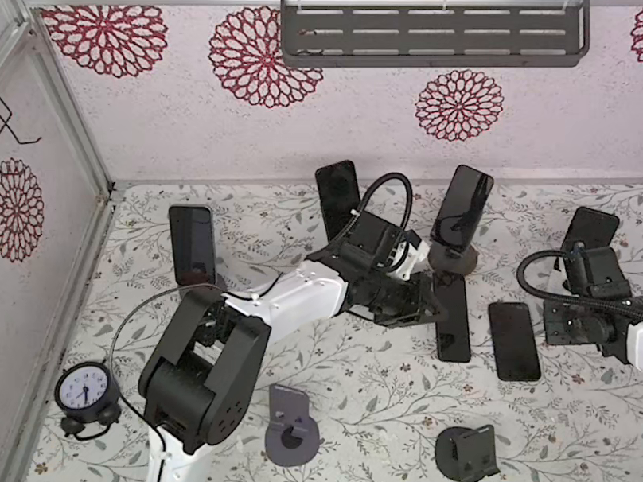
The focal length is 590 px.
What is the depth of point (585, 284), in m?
0.731
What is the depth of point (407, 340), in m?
1.006
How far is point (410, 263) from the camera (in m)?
0.893
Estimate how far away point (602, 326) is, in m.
0.659
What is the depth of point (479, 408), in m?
0.931
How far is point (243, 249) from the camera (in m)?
1.135
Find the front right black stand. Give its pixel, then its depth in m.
(460, 445), 0.803 m
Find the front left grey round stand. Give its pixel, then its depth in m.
(292, 437), 0.846 m
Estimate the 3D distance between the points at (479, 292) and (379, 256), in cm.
32.5
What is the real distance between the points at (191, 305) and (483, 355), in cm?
57.0
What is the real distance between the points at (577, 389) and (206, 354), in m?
0.608
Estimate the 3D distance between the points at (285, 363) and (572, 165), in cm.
74.0
